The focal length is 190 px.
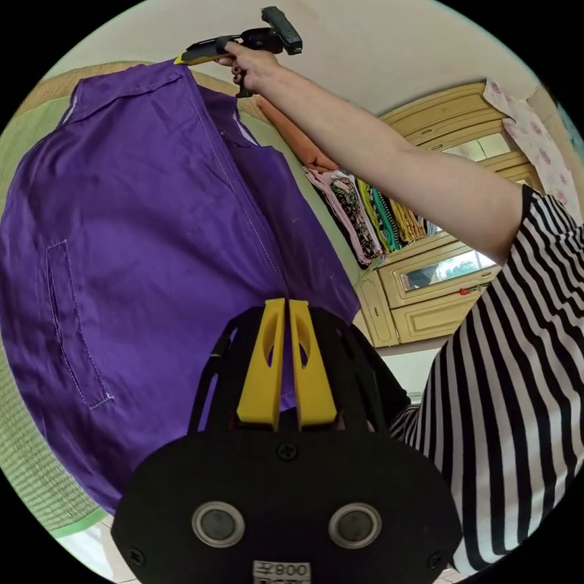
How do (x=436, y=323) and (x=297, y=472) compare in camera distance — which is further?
(x=436, y=323)

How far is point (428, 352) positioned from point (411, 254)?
0.854 m

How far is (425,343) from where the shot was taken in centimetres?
146.4

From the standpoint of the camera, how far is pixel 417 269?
4.448 ft

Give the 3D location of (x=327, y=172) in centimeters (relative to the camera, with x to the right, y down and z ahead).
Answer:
(14.4, -49.1, 69.2)

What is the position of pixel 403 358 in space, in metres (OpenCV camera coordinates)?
(1.041, 0.598, 1.517)

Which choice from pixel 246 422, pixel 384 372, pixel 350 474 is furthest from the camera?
pixel 384 372

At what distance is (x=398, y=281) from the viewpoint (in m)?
1.496

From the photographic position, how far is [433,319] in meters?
1.369

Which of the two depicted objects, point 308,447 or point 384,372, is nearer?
point 308,447

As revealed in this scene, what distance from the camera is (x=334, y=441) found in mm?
45

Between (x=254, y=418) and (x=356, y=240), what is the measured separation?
2.391 feet

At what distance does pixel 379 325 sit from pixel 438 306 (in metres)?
0.582

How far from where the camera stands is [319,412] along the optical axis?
0.060 m

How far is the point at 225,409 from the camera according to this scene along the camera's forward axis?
5.9 centimetres

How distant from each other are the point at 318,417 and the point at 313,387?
0.013m

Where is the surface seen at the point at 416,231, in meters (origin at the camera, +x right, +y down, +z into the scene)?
(0.450, -0.227, 0.588)

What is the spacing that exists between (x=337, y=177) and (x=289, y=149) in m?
0.222

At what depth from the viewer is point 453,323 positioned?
1247 millimetres

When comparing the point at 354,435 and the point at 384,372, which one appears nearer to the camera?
the point at 354,435

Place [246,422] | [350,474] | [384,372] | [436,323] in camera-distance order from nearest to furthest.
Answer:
[350,474], [246,422], [384,372], [436,323]

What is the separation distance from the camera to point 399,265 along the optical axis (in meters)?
1.448

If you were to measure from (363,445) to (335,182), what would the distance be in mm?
795
